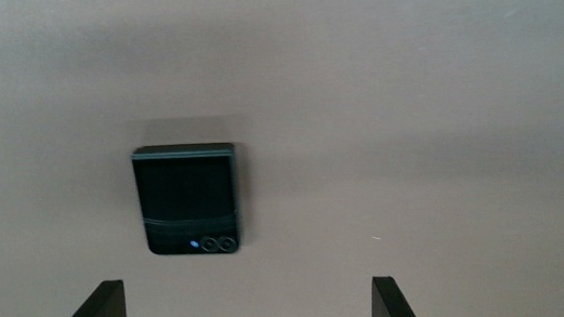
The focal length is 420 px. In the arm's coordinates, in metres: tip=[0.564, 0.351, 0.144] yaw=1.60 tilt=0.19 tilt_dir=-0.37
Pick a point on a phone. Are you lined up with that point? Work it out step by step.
Phone: at (188, 198)
Going straight down, the gripper lands at: (274, 158)
Gap right in the image ≈ -0.060 m
Gap up in the image ≈ -0.025 m
Image right, in the arm's axes = (cos(yaw), sin(yaw)) = (cos(1.60), sin(1.60)) = (-0.029, 1.000)
Image up, in the arm's axes = (-sin(yaw), cos(yaw)) = (-1.000, -0.029)
Move = gap right × image right + gap up × image up = -0.060 × (-0.029, 1.000) + (-0.025) × (-1.000, -0.029) = (0.027, -0.059) m
Goal = tip + move = (0.564, 0.351) + (0.027, -0.059) = (0.591, 0.292) m
Distance to move = √(0.027² + (-0.059)²) = 0.065 m
Lined up (within 0.02 m)? 0.065 ≥ 0.02, so no
